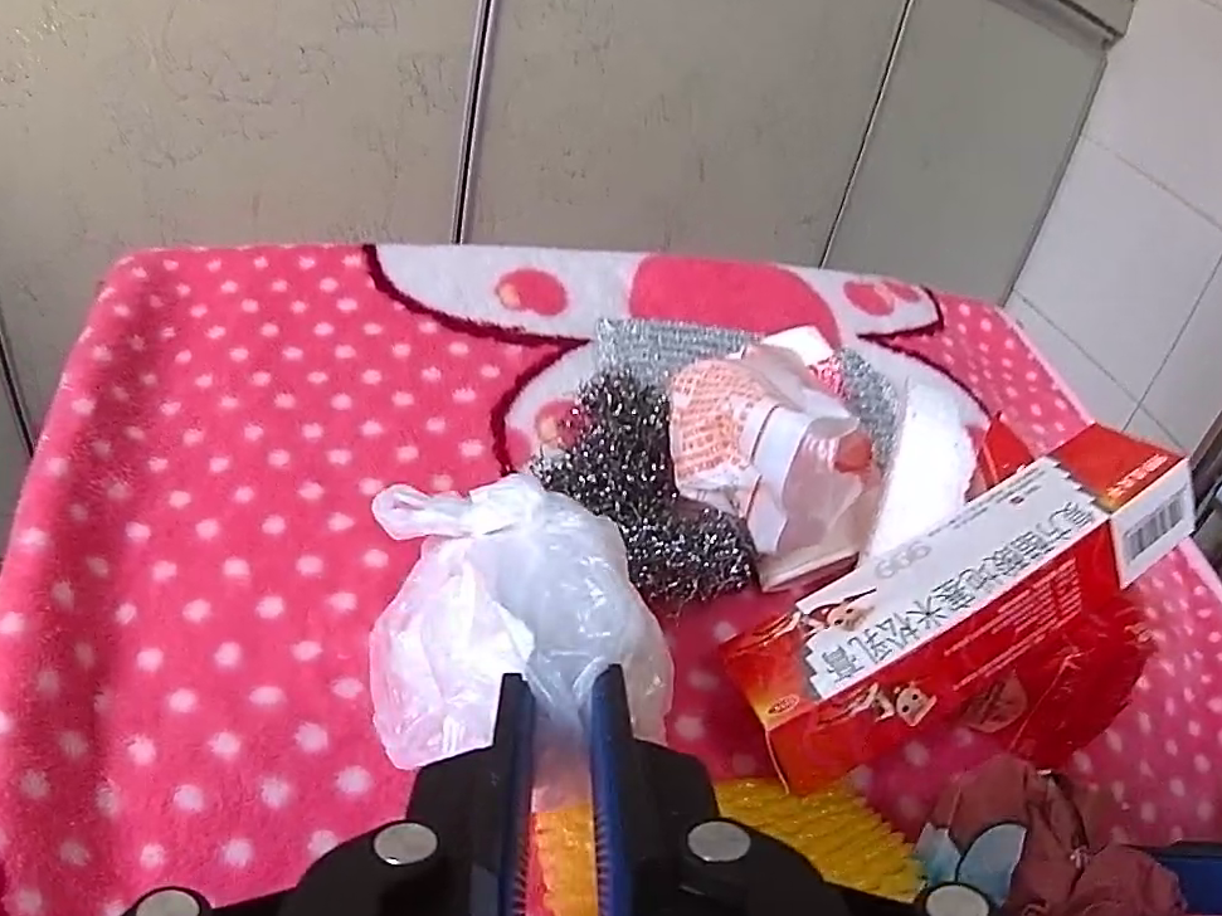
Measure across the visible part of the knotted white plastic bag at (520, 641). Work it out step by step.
True size: about 5.3 cm
Endpoints: (370, 641), (663, 641)
Apparent size = 663 - 370 = 293 px
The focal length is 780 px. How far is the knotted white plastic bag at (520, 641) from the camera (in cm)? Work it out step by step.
Depth = focal length * true size / apparent size = 780 * 5.3 / 293 = 14.1 cm
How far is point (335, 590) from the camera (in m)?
0.202
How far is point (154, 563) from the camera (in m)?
0.193
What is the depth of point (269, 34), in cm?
42.9
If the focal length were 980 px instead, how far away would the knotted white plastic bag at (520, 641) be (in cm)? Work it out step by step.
Depth = focal length * true size / apparent size = 980 * 5.3 / 293 = 17.7 cm
